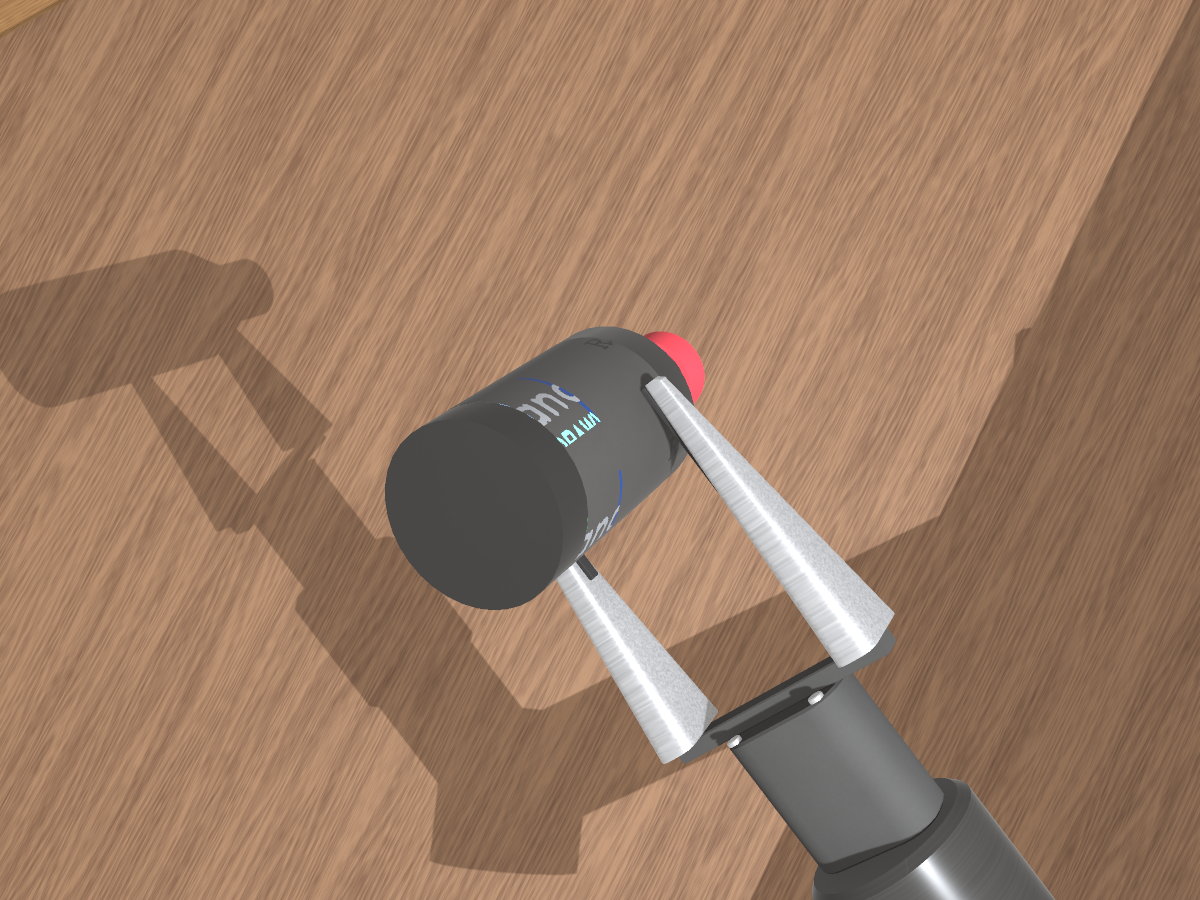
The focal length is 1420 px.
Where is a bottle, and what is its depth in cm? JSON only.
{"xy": [537, 465], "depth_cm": 37.2}
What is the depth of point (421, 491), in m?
0.392
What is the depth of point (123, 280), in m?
1.392
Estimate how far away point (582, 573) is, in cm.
45.8
